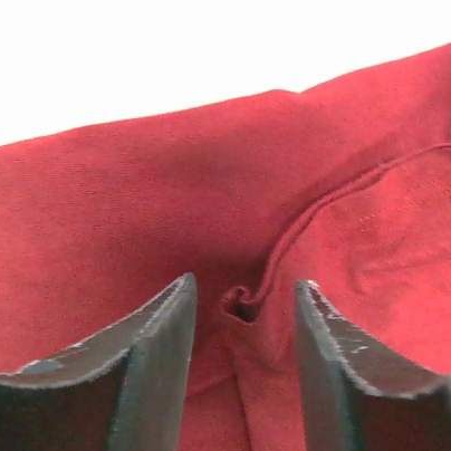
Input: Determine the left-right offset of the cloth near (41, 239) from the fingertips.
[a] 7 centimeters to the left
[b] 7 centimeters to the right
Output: [a]
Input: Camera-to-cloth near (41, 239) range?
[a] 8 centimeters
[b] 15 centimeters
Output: [b]
